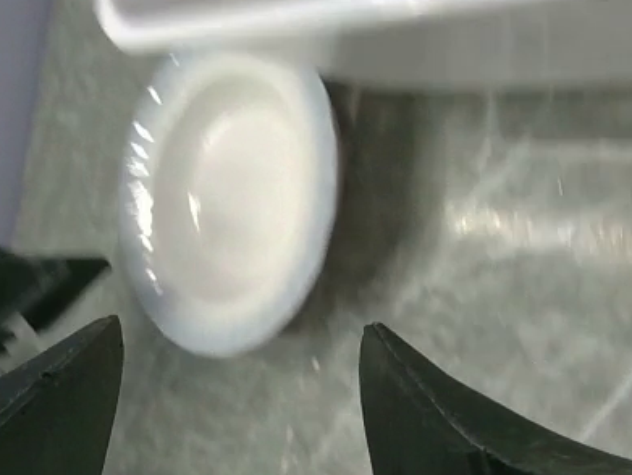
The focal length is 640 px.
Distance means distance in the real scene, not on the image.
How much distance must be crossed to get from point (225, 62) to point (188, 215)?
117mm

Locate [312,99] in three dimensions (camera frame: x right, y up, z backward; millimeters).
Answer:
(-2, 74, -343)

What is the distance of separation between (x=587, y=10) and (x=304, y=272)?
7.82 inches

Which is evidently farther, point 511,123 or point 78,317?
point 78,317

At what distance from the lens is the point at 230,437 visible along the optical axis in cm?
43.9

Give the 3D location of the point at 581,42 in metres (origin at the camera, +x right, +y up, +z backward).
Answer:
(0.082, 0.061, -0.207)

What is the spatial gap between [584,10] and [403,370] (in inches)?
4.57

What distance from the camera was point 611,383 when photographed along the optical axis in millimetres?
279

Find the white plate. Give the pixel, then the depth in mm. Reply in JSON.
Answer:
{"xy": [233, 196], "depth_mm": 431}

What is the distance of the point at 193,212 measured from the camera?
0.456m

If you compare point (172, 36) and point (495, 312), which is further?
point (495, 312)

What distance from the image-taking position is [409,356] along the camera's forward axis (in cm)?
11.8

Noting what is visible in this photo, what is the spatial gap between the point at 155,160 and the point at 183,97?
2.03 inches

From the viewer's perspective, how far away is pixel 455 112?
346 millimetres

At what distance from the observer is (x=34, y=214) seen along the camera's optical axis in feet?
2.333

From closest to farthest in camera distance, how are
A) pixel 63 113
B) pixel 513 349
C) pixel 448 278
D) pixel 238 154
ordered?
pixel 513 349
pixel 448 278
pixel 238 154
pixel 63 113

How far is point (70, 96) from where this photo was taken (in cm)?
67.4

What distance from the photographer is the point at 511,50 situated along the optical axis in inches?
8.77
